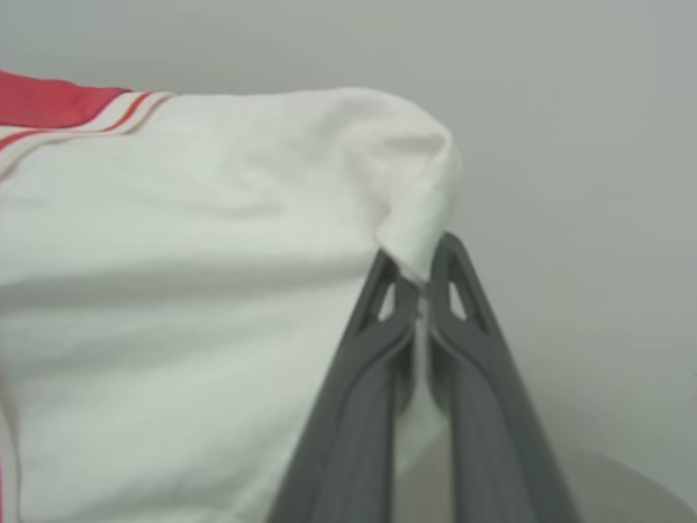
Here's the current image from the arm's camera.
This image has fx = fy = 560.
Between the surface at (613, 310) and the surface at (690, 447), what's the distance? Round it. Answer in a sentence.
The surface at (613, 310) and the surface at (690, 447) sit about 23 centimeters from each other.

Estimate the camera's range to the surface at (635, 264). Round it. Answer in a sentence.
The camera is separated from the surface at (635, 264) by 55 centimeters.

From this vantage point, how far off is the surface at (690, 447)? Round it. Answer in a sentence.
The distance between the lens and the surface at (690, 447) is 66 centimeters.

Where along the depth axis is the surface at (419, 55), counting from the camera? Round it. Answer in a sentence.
The surface at (419, 55) is at a depth of 51 centimeters.

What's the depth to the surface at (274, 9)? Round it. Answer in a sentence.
The distance between the lens and the surface at (274, 9) is 54 centimeters.

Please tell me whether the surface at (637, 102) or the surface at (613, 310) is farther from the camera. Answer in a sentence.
Checking the surface at (637, 102) against the surface at (613, 310), the farther from the camera turns out to be the surface at (613, 310).

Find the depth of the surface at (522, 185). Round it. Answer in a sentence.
The surface at (522, 185) lies at roughly 55 centimeters from the camera.

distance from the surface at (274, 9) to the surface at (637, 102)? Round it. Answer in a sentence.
The actual distance between the surface at (274, 9) and the surface at (637, 102) is close to 36 centimeters.

